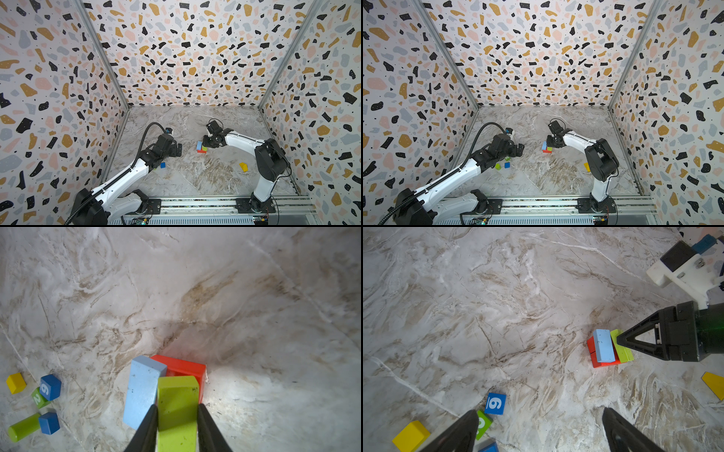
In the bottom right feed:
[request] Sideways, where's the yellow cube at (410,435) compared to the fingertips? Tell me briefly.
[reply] That's 19.1 centimeters left.
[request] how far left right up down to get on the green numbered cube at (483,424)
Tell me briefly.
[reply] Go 9.1 centimeters left and 10.8 centimeters down.
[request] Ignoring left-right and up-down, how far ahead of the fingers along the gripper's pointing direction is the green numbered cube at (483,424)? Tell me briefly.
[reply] That'd be 6.9 centimeters.
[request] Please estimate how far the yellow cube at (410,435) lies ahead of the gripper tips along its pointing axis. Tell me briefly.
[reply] Approx. 5.2 centimeters.
